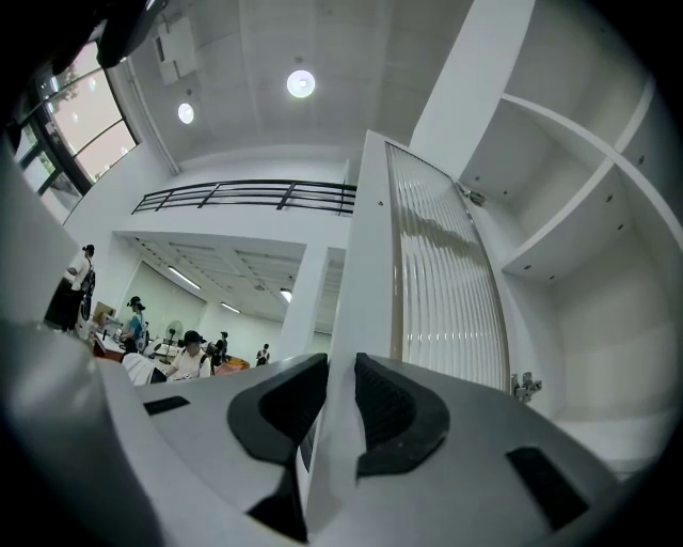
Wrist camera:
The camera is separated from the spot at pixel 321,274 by 147 centimeters.
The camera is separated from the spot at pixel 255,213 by 178 centimeters.
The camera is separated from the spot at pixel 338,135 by 280 centimeters.
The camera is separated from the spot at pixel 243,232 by 165 centimeters.
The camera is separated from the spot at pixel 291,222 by 172 centimeters.
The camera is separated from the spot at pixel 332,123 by 260 centimeters.
